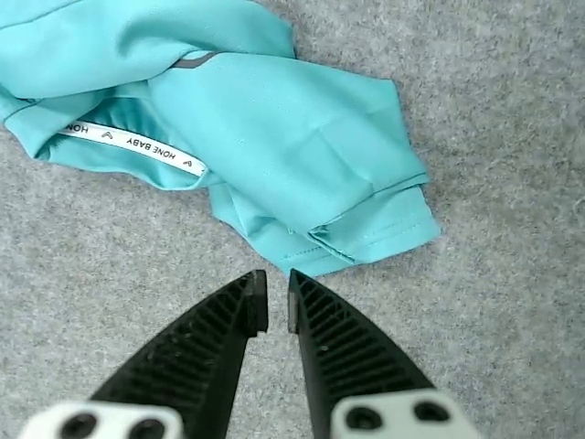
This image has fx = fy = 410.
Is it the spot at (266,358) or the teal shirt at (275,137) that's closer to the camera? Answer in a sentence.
Of the spot at (266,358) and the teal shirt at (275,137), the camera is closer to the teal shirt at (275,137).
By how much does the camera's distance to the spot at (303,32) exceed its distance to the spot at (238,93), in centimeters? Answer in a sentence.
Compared with the spot at (238,93), the spot at (303,32) is farther from the lens by 4.3 centimeters.
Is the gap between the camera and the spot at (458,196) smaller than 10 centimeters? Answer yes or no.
No
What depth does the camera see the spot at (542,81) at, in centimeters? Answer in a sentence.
Looking through the camera, the spot at (542,81) is about 23.0 centimeters away.
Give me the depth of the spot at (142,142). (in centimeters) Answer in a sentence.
Seen from the camera, the spot at (142,142) lies at a depth of 23.6 centimeters.
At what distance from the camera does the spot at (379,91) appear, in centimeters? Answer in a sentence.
The image puts the spot at (379,91) at a depth of 21.9 centimeters.
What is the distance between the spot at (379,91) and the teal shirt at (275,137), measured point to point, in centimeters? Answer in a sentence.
The vector from the spot at (379,91) to the teal shirt at (275,137) has a length of 6.8 centimeters.
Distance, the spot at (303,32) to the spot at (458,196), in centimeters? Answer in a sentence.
The estimated distance from the spot at (458,196) to the spot at (303,32) is 13.0 centimeters.
